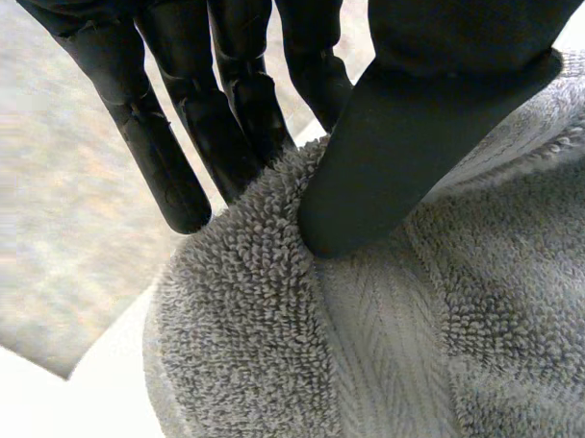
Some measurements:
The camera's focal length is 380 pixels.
Need depth of the surface at (49, 59) from the camera. Report lengths in meters.

0.523 meters

depth from camera for the surface at (20, 46)
Report lengths in meters.

0.506 meters

For this image, determine the depth of the surface at (17, 189). Report lengths in meters.

0.538 meters

what is distance between the surface at (66, 419) and the surface at (110, 352)
Report lengths in meters.

0.098 meters

Depth estimate for the surface at (2, 176), please. Report lengths in meters.

0.527 meters

Could you work out the distance between the surface at (49, 59) and the surface at (2, 176) (meters)?

0.177 meters

